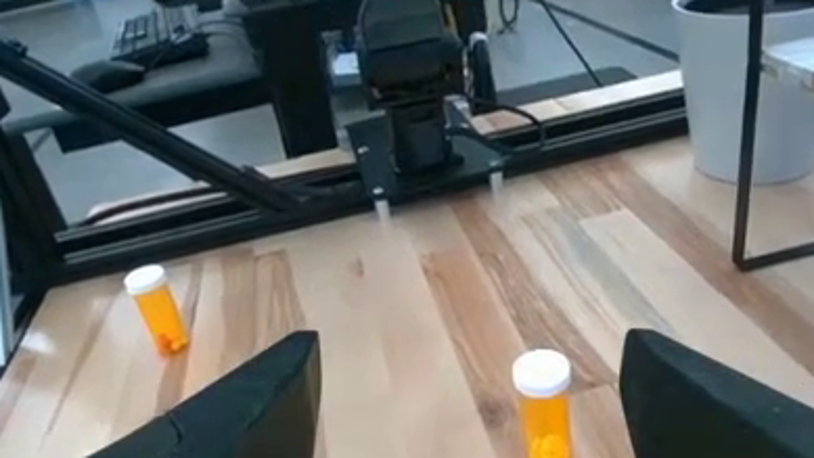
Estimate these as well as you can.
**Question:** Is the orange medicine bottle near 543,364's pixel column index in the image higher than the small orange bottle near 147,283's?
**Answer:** Yes.

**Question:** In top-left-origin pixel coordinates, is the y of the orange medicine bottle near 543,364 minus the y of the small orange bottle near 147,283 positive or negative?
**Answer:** Positive.

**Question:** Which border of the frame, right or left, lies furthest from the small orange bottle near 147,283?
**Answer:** Right.

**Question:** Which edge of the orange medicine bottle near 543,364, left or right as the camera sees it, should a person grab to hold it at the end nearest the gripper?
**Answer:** Left.

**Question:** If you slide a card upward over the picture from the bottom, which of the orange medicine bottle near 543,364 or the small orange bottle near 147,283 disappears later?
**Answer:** The small orange bottle.

